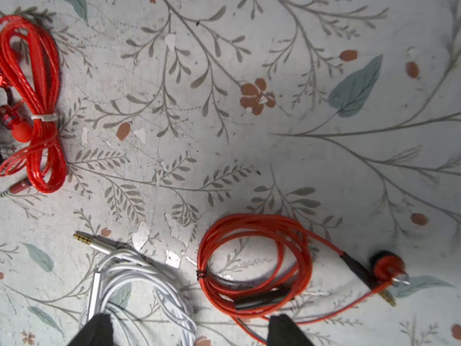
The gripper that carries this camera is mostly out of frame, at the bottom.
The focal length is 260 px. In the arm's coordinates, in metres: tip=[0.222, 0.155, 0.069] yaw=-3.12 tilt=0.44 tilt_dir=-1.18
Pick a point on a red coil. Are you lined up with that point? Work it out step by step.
Red coil: pixel (255, 261)
Going straight down, the gripper lands at: (210, 267)
Error right in the image: about 0.025 m
Error up in the image: about 0.002 m
Image right, in the arm's axes = (cos(yaw), sin(yaw)) = (cos(-3.12), sin(-3.12)) = (-1.000, -0.022)
Image up, in the arm's axes = (-sin(yaw), cos(yaw)) = (0.022, -1.000)
Move = error right * image right + error up * image up = 0.025 * (-1.000, -0.022) + 0.002 * (0.022, -1.000) = (-0.025, -0.003) m
Goal = tip + move = (0.222, 0.155) + (-0.025, -0.003) = (0.197, 0.152) m
Length of the move = sqrt((-0.025)^2 + (-0.003)^2) = 0.025 m
Lined up (within 0.02 m)? 0.025 >= 0.02, so no
